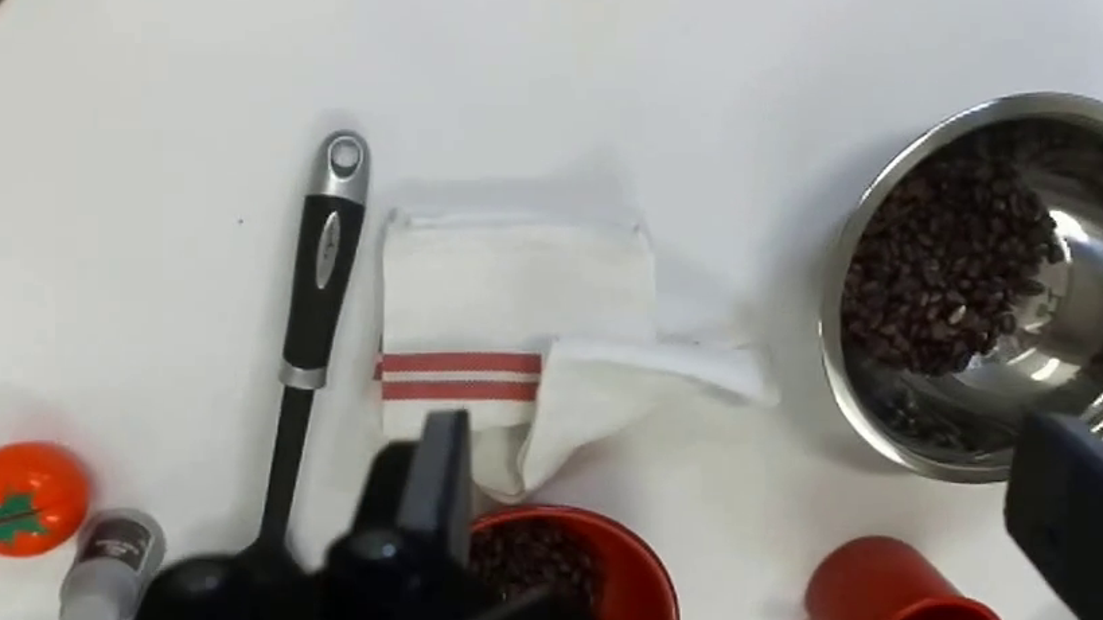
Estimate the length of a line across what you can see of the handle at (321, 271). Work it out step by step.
Actual span ≈ 13.2 cm
Opposite edges: (301, 387), (347, 132)
Apparent span = √((347 - 301)² + (387 - 132)²) = 259 px
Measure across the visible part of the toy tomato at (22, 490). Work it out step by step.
Actual span ≈ 5.7 cm
Opposite edges: (22, 443), (22, 556)
Apparent span = 556 - 443 = 113 px
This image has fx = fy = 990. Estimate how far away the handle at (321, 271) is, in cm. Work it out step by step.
Distance = focal length × actual span / apparent span = 990 × 13.2 / 259 = 50.5 cm
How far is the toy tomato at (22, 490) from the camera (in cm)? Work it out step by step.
Distance = focal length × actual span / apparent span = 990 × 5.7 / 113 = 49.9 cm
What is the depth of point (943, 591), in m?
0.55
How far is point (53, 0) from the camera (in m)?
0.46
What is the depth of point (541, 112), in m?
0.51
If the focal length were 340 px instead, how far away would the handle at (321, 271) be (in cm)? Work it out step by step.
Distance = focal length × actual span / apparent span = 340 × 13.2 / 259 = 17.3 cm
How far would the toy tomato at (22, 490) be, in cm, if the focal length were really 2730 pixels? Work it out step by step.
Distance = focal length × actual span / apparent span = 2730 × 5.7 / 113 = 137.7 cm
